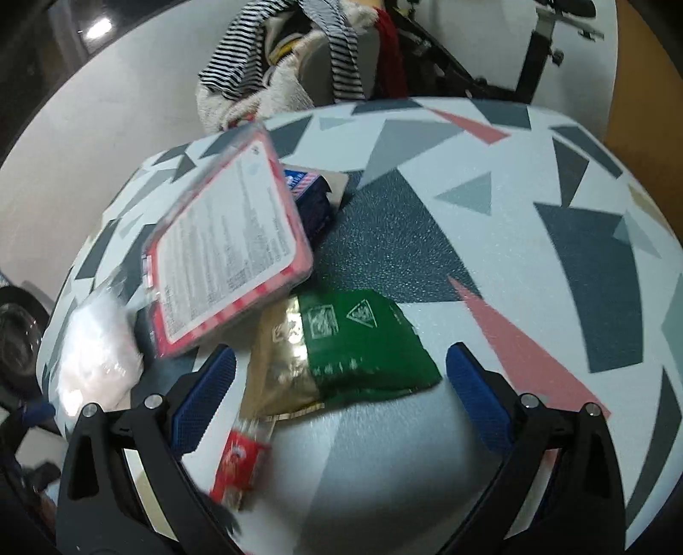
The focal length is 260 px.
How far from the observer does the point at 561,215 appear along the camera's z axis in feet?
0.505

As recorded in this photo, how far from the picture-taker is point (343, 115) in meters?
0.329

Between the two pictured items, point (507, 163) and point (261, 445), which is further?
point (507, 163)

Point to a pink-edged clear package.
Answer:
[226, 256]

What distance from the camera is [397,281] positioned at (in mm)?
156

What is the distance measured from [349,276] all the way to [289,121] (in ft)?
1.061

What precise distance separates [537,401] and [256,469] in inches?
5.13

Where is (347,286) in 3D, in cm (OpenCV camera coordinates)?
(0.3, 0.7, 16.3)

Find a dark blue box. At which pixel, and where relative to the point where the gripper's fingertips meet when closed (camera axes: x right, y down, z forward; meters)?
(313,201), offset (-0.021, -0.086, 0.044)

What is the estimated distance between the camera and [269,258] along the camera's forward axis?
0.388 ft

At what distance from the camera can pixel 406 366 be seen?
111mm

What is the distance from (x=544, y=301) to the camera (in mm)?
124

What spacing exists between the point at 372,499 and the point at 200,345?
145mm

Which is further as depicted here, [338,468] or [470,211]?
[470,211]

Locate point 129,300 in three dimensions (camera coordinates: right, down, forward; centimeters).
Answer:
(-22.2, 2.7, 20.8)

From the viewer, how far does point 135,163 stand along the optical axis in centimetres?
73.9

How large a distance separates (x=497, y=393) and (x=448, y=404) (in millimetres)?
46

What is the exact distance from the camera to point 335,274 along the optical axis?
6.67 inches

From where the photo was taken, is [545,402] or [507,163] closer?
[545,402]
